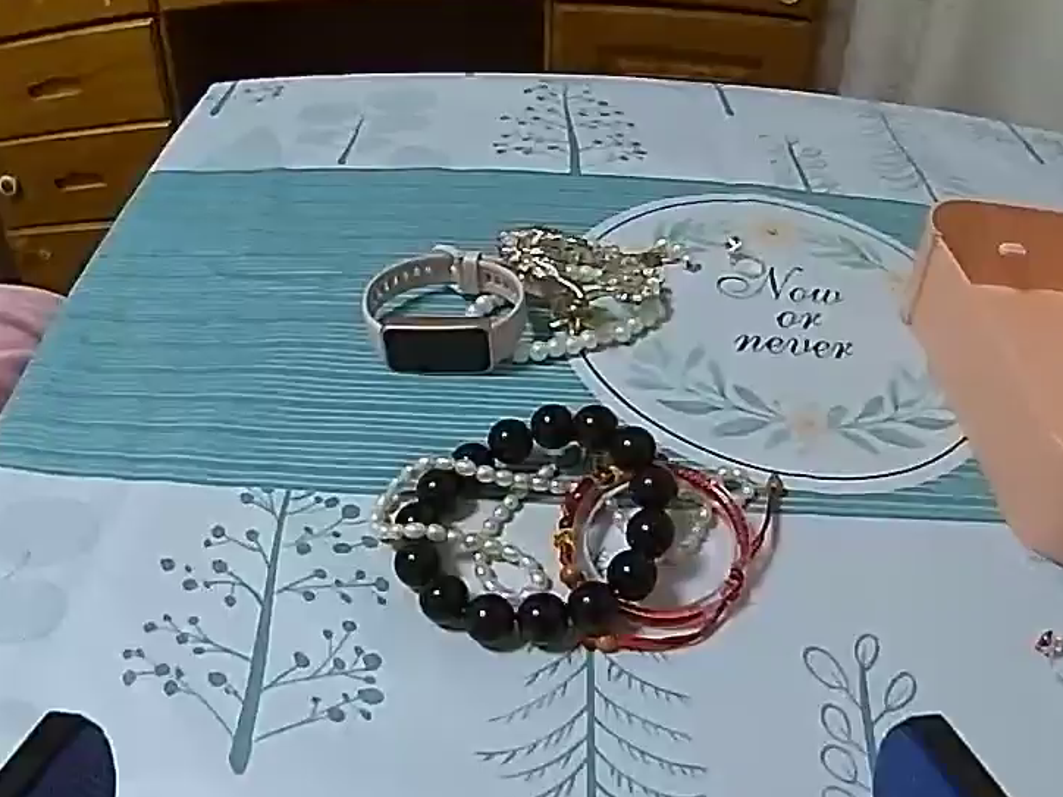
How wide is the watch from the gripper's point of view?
6.9 cm
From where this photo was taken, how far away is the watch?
34.2 cm
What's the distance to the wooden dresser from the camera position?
98.5 cm
